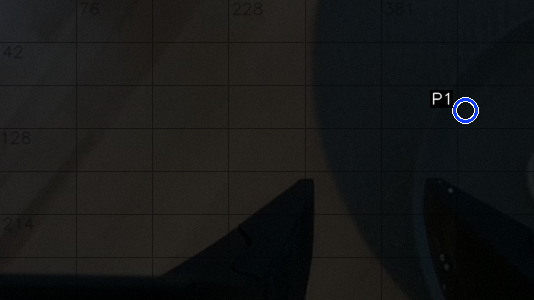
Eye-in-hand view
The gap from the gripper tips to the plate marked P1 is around 10.7cm.
